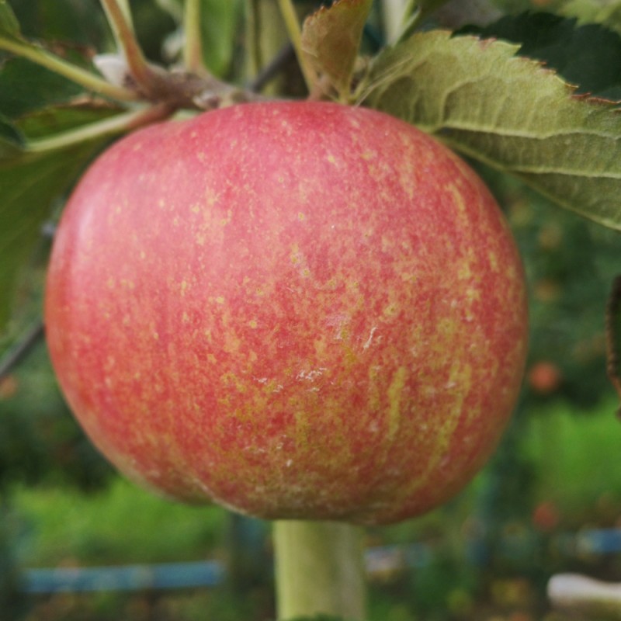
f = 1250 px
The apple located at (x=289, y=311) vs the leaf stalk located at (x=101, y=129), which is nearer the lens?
apple
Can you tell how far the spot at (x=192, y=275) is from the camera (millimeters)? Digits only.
198
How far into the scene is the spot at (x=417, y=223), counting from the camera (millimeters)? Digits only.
199
